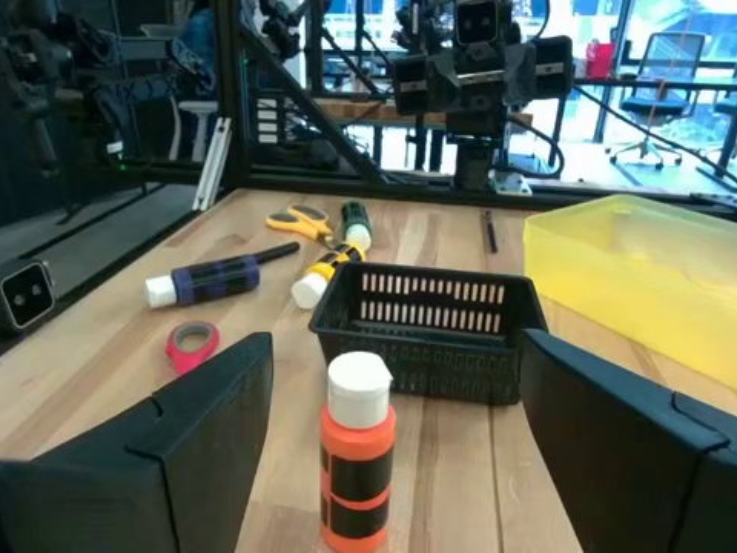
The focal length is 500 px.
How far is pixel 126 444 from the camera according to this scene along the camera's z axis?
60 millimetres

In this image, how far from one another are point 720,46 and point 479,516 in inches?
213.17

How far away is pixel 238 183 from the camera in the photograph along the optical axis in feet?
2.533

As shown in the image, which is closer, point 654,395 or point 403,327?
point 654,395

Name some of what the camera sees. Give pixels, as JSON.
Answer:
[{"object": "upright orange bottle", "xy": [358, 450]}]

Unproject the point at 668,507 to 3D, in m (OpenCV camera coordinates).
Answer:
(0.040, 0.031, 0.068)

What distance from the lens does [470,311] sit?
408 mm

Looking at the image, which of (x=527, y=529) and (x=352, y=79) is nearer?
(x=527, y=529)

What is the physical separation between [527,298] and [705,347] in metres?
0.134

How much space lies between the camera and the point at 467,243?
604 millimetres

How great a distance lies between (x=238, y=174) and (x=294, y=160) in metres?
0.107

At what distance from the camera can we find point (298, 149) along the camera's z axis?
2.731ft

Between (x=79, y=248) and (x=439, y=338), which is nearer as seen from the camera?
(x=439, y=338)

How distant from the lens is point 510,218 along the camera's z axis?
689 mm

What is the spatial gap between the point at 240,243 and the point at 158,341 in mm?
207

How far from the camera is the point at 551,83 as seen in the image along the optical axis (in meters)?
0.545

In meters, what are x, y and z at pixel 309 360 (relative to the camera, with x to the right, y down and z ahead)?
(-0.045, 0.063, 0.381)

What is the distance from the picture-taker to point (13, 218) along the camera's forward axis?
8.953ft
